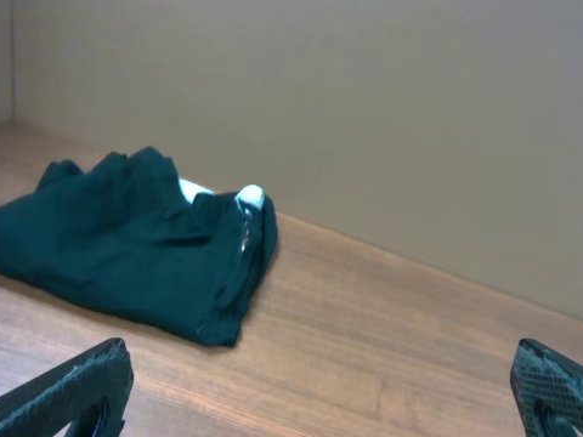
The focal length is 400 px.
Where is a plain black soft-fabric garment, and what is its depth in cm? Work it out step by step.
Location: (156, 260)
Edge pixels: (32, 193), (257, 284)
Size in the image = √((257 - 32)² + (284 - 193)²) = 243 px
Actual size ≈ 24.2 cm
Depth = focal length · actual size / size in the image = 400 · 24.2 / 243 = 39.8 cm
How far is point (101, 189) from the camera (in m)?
0.44
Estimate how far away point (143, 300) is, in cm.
35.6
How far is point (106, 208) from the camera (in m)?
0.43
